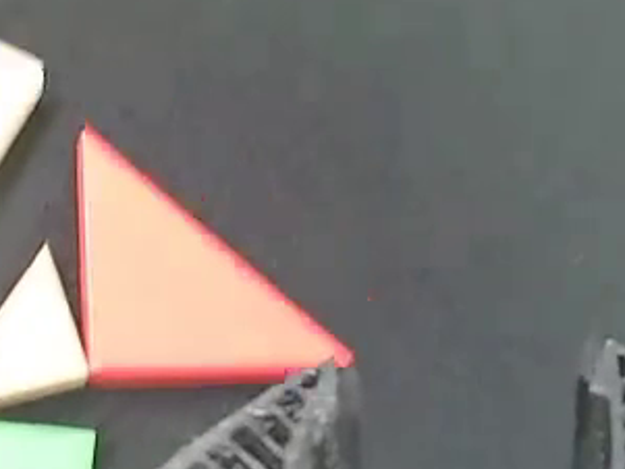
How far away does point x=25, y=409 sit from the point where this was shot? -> 22.5 cm
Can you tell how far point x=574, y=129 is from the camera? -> 33.1 cm
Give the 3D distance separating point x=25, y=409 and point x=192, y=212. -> 6.6 cm
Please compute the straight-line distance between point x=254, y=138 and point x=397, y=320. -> 6.8 cm
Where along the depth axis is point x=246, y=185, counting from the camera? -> 26.9 cm
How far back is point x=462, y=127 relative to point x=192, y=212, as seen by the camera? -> 5.2 cm
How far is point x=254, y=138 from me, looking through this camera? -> 27.8 cm
